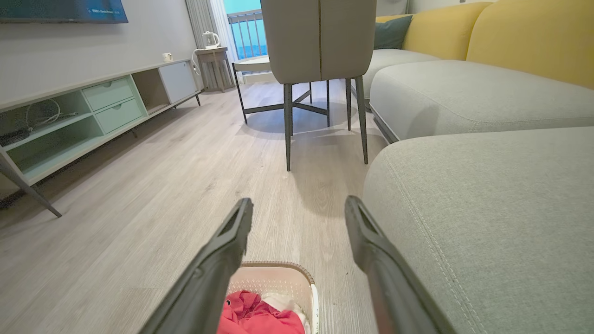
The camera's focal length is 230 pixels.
**Which has more distance from the camera: the basket @ column 279, row 279 or point column 505, row 27?**
Point column 505, row 27.

**distance camera point column 254, row 114
In meters, please.**
About 2.09 metres.

**What's the range from the camera to point column 402, row 78 in meters?**
About 1.08 metres.

**How much distance separates the camera from point column 243, row 155 in meters?**
About 1.37 metres.

**Tell me: point column 72, row 60 or point column 196, row 214, which is nearer the camera?**
Point column 196, row 214.

**What distance is point column 161, row 142 from the camera at in meters?**
About 1.79 metres.

